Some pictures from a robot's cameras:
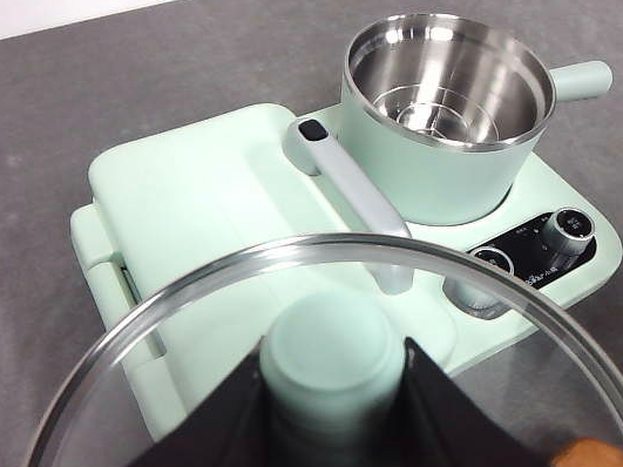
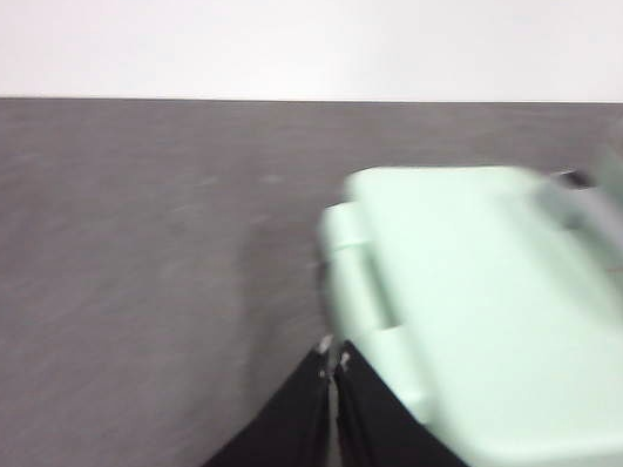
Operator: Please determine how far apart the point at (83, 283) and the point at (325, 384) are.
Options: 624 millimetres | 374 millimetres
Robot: 374 millimetres
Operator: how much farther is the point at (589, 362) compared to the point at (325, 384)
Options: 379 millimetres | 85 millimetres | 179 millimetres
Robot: 179 millimetres
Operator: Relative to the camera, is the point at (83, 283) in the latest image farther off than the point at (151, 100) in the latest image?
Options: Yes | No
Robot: No
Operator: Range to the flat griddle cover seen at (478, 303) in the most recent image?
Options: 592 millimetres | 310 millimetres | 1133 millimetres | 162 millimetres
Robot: 310 millimetres
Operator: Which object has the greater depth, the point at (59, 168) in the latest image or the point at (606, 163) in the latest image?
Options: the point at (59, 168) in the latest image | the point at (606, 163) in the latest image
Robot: the point at (59, 168) in the latest image
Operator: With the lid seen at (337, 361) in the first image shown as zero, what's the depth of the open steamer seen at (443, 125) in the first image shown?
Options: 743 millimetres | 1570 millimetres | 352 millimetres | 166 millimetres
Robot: 352 millimetres
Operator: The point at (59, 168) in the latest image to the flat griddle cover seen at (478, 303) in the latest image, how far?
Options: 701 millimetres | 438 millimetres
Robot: 438 millimetres
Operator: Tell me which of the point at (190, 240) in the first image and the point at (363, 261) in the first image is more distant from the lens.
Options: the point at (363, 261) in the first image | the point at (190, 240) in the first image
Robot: the point at (190, 240) in the first image
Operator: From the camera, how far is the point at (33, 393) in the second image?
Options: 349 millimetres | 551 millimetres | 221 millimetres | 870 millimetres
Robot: 349 millimetres
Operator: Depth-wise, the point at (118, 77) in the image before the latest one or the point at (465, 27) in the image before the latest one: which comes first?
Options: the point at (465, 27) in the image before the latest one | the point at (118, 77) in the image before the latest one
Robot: the point at (465, 27) in the image before the latest one
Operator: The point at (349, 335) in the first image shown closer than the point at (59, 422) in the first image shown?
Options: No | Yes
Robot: Yes
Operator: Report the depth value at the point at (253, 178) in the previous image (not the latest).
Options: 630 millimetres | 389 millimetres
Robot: 389 millimetres
